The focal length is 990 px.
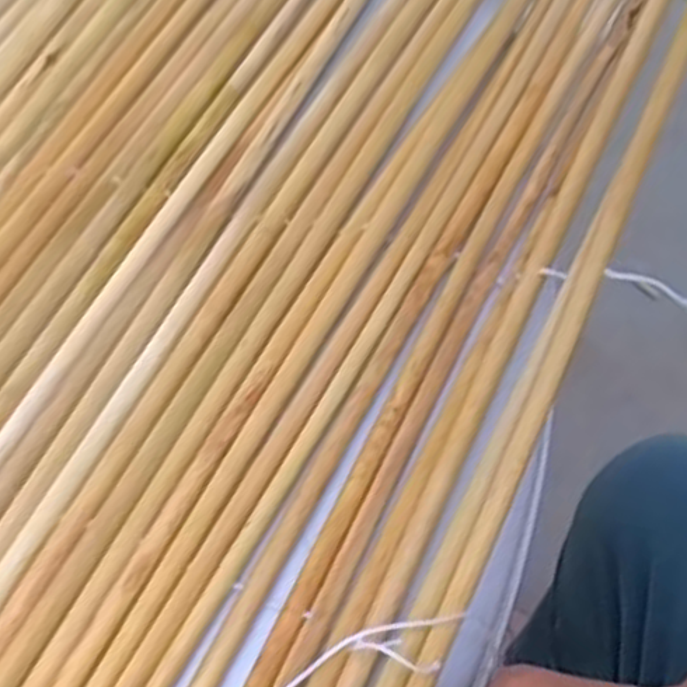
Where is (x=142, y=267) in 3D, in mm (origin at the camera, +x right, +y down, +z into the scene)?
(-66, -24, 338)

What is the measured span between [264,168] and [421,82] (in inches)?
2.88

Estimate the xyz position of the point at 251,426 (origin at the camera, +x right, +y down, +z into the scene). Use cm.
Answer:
(-2.8, 2.6, 30.6)

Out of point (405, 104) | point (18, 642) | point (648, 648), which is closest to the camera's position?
point (18, 642)

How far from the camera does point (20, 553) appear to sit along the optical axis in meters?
0.28

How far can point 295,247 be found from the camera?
1.126ft

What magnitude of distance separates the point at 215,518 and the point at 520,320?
11.6 cm

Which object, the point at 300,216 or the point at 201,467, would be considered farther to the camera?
the point at 300,216

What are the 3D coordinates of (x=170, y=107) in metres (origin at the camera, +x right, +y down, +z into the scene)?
(-0.062, -0.084, 0.373)

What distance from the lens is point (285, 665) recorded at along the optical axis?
0.873 ft

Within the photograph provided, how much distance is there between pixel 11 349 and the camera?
1.049 feet

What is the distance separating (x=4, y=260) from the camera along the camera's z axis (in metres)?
0.34

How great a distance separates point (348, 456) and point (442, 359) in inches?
1.81

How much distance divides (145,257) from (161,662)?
0.450 feet

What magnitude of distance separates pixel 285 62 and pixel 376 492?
176 millimetres

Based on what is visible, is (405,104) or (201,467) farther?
(405,104)

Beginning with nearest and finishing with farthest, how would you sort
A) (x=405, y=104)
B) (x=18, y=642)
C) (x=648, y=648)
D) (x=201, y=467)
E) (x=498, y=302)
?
(x=18, y=642) → (x=201, y=467) → (x=498, y=302) → (x=405, y=104) → (x=648, y=648)

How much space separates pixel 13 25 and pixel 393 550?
0.824 feet

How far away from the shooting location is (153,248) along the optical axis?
34.2 centimetres

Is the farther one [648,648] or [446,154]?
[648,648]

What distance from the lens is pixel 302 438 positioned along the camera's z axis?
0.999 feet

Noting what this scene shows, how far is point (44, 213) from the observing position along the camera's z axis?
0.35 meters

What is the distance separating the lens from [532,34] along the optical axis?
39.2 cm
